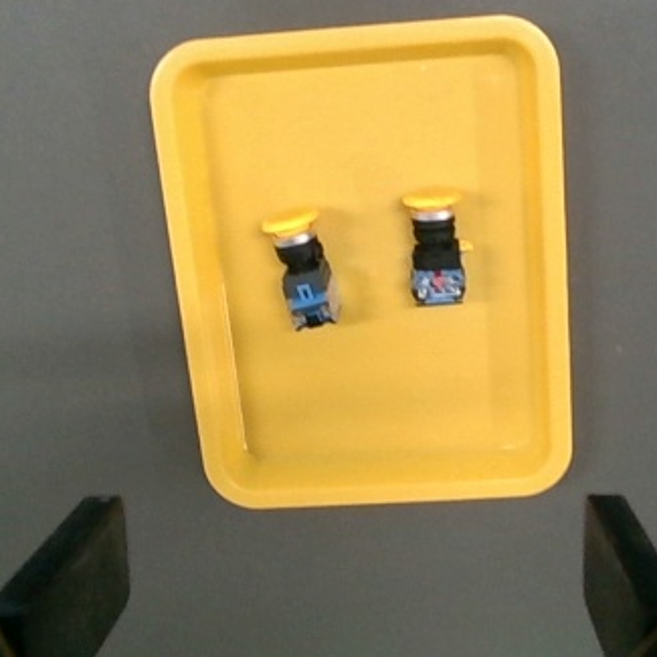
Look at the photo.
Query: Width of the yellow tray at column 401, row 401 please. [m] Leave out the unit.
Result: 0.263
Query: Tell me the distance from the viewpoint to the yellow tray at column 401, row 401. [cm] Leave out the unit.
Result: 58.0
